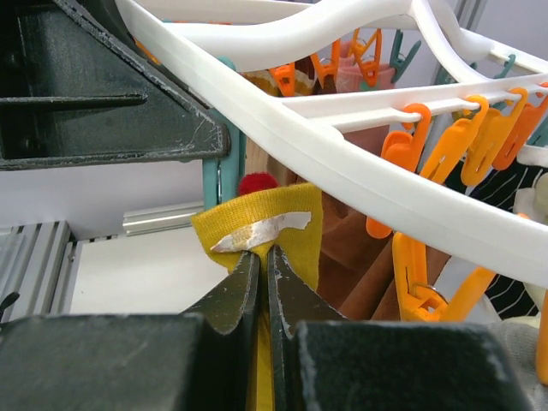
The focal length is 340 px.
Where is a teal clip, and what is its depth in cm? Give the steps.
Pixel: (223, 173)
Endpoints: (210, 159), (244, 160)
Size in pixels = sqrt((244 - 210)^2 + (160 - 159)^2) = 34 px
Physical size ≈ 1.4 cm
Depth = focal length * physical size / size in pixels = 340 * 1.4 / 34 = 14.0 cm
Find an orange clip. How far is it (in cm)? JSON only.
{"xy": [497, 126], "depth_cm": 21.4}
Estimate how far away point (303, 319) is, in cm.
7.3
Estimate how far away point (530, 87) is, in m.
0.225
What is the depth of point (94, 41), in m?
0.122
